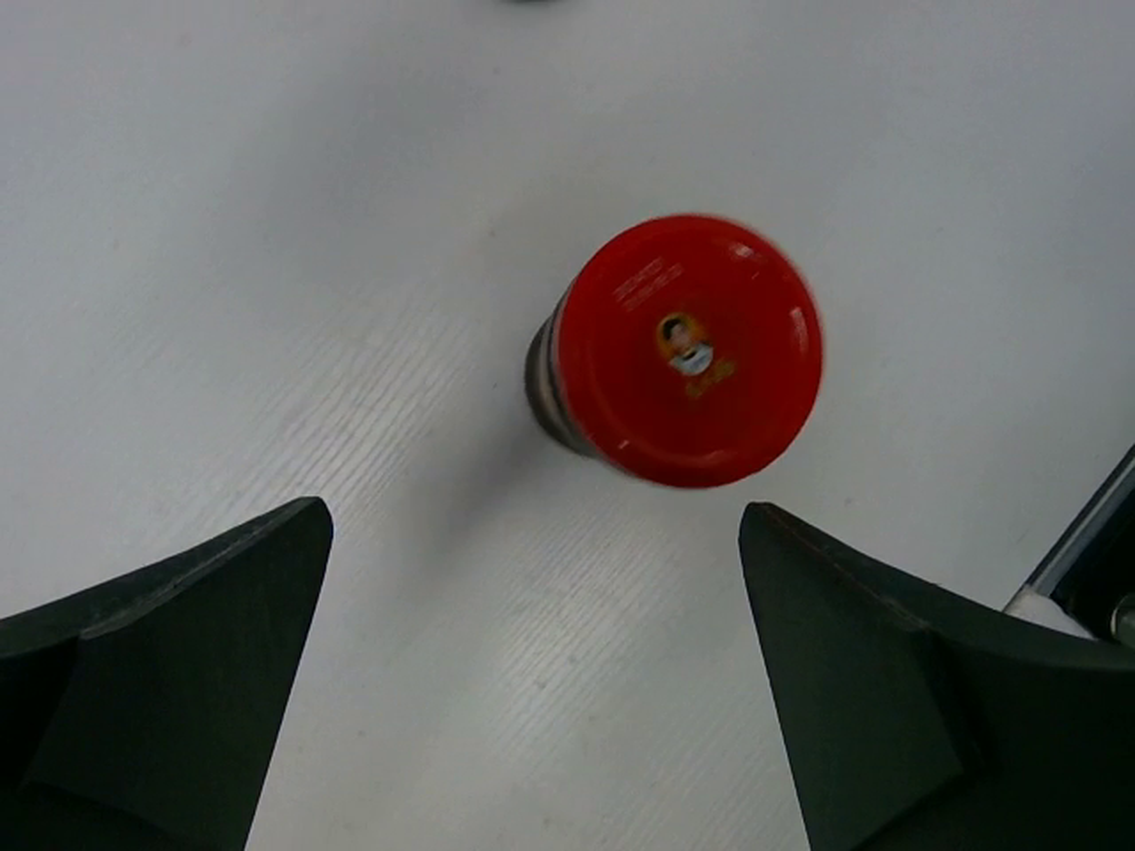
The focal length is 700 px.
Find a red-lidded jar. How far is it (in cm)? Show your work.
Position in the image: (676, 364)
Endpoints: (611, 463), (767, 241)
Apparent span = sqrt((767 - 611)^2 + (463 - 241)^2) = 271 px
True span ≈ 6.4 cm
Depth = focal length * true span / apparent span = 700 * 6.4 / 271 = 16.5 cm
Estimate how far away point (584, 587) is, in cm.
29.4
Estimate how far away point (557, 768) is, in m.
0.295
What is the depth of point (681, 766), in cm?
30.2
